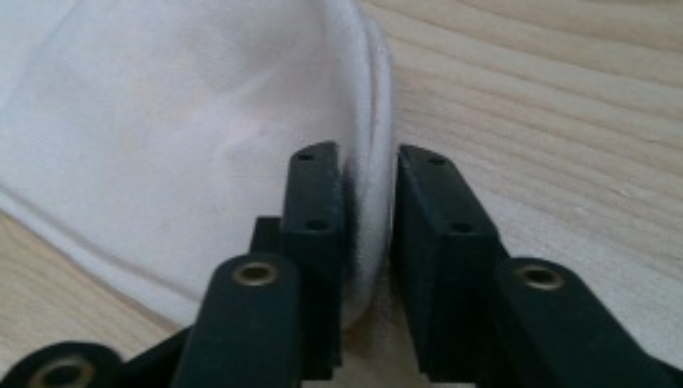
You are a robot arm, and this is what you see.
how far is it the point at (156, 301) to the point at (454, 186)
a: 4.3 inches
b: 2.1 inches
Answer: b
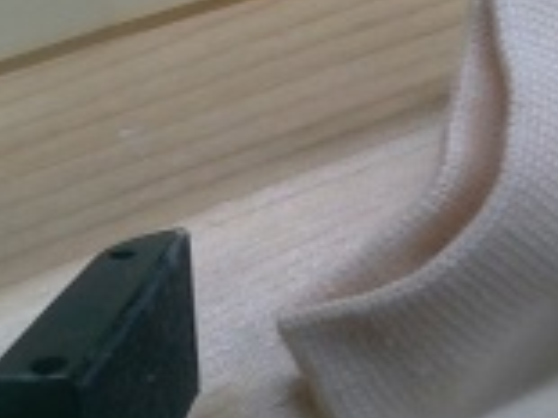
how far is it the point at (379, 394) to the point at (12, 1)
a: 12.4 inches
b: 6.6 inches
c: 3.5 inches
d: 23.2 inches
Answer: c
